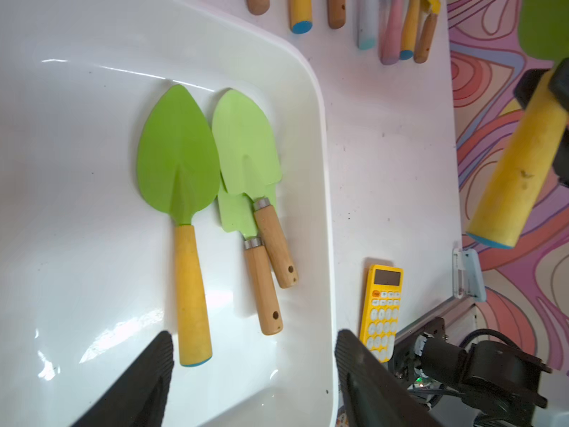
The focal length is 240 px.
1. wrist cam says up or down from the gripper axis for the shovel at (178, 162)? Use a full sentence.
For the jaws to point directly at the shovel at (178, 162), the camera frame direction is up.
2. distance from camera to the calculator? In millimetres, please. Use a full sentence.
The range from the camera to the calculator is 352 millimeters.
3. Would you say the yellow handle at (192, 310) is less than 200 millimeters from the gripper's fingertips? Write 1 for yes and 0 for no.
1
4. If the gripper were to line up with the shovel at (178, 162), would it shift left or right? Use a full sentence.
Aligning the TCP with the shovel at (178, 162) requires a shift to the left.
5. What's the lateral misalignment of the calculator relative to the jaws? In millimetres, please. Use a full sentence.
Centering the tool tip on the calculator calls for a sideways translation of 187 millimeters right.
6. What depth would a depth sensor at the camera report for the shovel at (178, 162)? In millimetres, please. Use a full sentence.
The shovel at (178, 162) has a depth from the camera of 208 millimeters.
